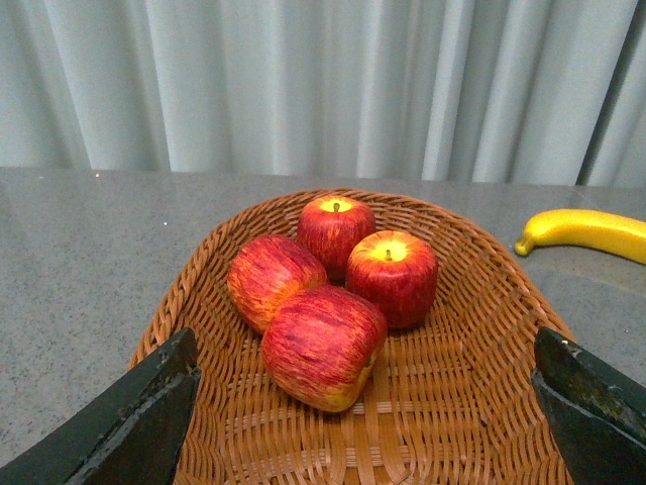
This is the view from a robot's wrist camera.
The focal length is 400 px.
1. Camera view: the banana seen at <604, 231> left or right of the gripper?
right
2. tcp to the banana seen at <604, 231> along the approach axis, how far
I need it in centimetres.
30.1
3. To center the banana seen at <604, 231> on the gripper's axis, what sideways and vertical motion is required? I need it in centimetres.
right by 29.3, down by 12.9
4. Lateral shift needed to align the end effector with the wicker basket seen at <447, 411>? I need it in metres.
right by 0.068
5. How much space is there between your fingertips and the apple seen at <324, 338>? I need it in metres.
0.119
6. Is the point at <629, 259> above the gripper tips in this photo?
yes
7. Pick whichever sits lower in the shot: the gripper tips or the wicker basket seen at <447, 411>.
the wicker basket seen at <447, 411>
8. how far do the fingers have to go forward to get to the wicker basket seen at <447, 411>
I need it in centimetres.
8.6
